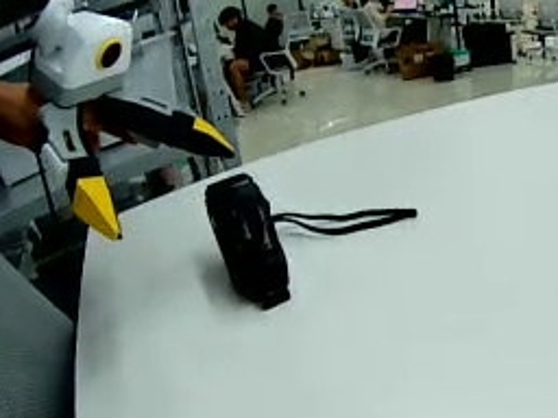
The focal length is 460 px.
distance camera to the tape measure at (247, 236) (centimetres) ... 34.6
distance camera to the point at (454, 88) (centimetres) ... 422.0
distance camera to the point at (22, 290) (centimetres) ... 37.4
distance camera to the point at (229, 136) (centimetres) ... 112.4
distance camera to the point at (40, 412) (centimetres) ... 29.5
